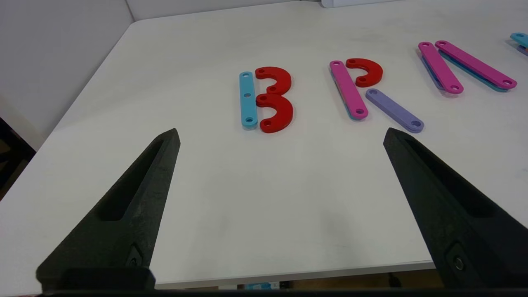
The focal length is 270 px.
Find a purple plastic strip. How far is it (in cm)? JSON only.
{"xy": [411, 123], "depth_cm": 29.8}
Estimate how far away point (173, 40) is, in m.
0.53
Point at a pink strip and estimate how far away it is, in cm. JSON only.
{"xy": [477, 66], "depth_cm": 34.8}
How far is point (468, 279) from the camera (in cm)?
7.2
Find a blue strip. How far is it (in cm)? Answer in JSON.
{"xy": [450, 59], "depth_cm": 37.8}
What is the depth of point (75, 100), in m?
0.41
